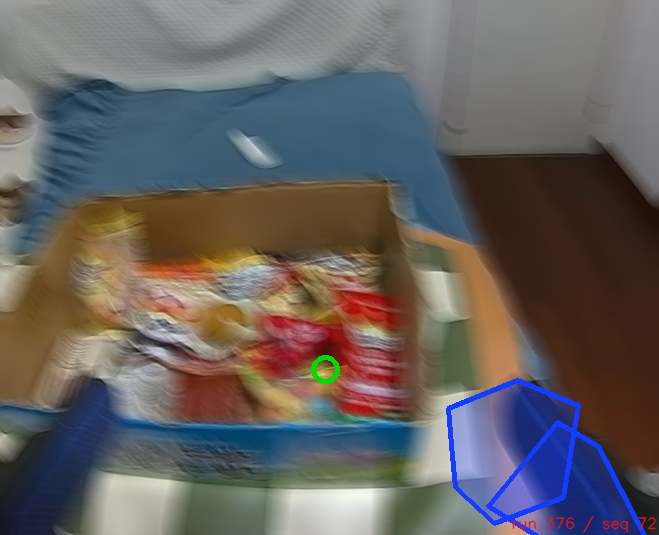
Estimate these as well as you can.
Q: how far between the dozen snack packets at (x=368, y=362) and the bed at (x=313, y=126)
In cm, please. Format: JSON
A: {"value_cm": 107.6}
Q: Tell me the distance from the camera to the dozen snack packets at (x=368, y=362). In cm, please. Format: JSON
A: {"value_cm": 36.6}
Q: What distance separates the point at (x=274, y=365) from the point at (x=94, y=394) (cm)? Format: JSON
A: {"value_cm": 26.2}
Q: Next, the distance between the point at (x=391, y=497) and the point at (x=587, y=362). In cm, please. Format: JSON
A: {"value_cm": 124.4}
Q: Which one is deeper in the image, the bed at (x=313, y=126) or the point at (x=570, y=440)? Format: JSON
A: {"value": "bed at (x=313, y=126)"}
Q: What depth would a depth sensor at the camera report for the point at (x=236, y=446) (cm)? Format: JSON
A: {"value_cm": 27.3}
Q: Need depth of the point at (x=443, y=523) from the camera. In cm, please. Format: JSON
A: {"value_cm": 30.0}
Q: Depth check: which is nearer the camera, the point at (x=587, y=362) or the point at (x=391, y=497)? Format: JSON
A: {"value": "point at (x=391, y=497)"}
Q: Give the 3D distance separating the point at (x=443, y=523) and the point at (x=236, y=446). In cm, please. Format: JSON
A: {"value_cm": 16.2}
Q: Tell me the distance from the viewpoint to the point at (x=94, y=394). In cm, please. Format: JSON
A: {"value_cm": 9.7}
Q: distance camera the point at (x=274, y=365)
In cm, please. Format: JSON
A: {"value_cm": 35.4}
